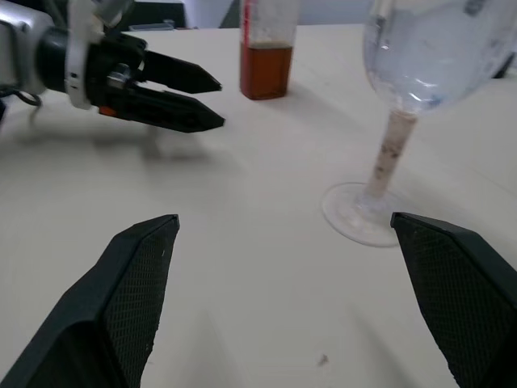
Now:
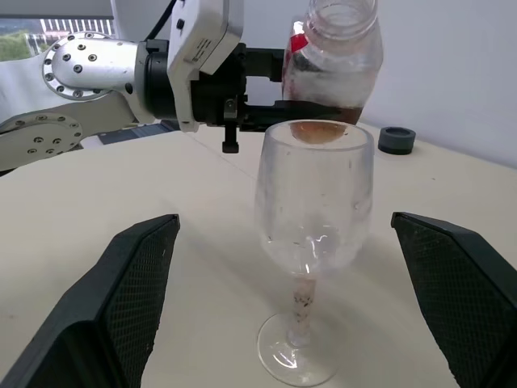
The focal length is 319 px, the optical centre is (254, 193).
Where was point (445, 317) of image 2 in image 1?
on the gripper
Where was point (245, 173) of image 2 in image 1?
[312, 70]
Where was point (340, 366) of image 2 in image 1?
hidden
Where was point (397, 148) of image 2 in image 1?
hidden
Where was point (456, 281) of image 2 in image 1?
on the gripper
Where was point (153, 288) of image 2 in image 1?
on the gripper
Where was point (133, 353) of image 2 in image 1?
on the gripper
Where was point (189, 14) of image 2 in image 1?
out of view
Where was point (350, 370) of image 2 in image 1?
hidden
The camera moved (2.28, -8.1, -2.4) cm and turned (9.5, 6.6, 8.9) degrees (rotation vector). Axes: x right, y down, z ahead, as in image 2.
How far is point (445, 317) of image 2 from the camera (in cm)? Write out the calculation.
Match in image 1: it moves with the camera, so can't triangulate
Depth by eye ≈ 7.5 cm
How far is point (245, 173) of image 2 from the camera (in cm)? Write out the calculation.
Match in image 1: (312, 70)
Lens distortion: small
Corrected for the turn = (312, 70) rotated by (-9.5, -6.6, -8.9) degrees = (258, 124)
Shift in y = 124 - 173 = -49 px
Pixels from centre = 124 - 193 = -69 px
Depth = (focal length × move down - pixels from centre × move ahead) / shift = (319 × (-8.1) - (-69) × (-2.4)) / (-49) = (-2583.9 - 165.6) / (-49) = -2749.5 / (-49) = 56.1 cm
